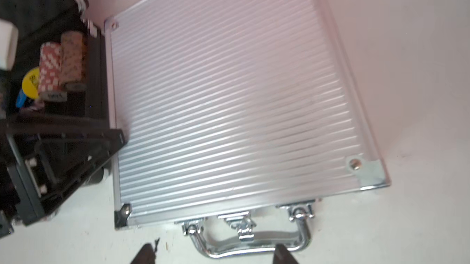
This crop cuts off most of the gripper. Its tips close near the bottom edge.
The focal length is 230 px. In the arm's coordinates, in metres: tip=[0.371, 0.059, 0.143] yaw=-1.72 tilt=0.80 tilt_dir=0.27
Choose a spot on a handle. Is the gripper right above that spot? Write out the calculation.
Handle: pixel (235, 247)
Going straight down, the gripper lands at: (271, 220)
Gap right in the image ≈ -0.035 m
Gap up in the image ≈ -0.025 m
Image right, in the arm's axes = (cos(yaw), sin(yaw)) = (cos(-1.72), sin(-1.72)) = (-0.149, -0.989)
Image up, in the arm's axes = (-sin(yaw), cos(yaw)) = (0.989, -0.149)
Move = gap right · image right + gap up · image up = -0.035 · (-0.149, -0.989) + (-0.025) · (0.989, -0.149) = (-0.020, 0.038) m
Target = tip + move = (0.371, 0.059) + (-0.020, 0.038) = (0.351, 0.097) m
Distance to move = √((-0.020)² + 0.038²) = 0.043 m
Lined up (within 0.02 m)? 0.043 ≥ 0.02, so no
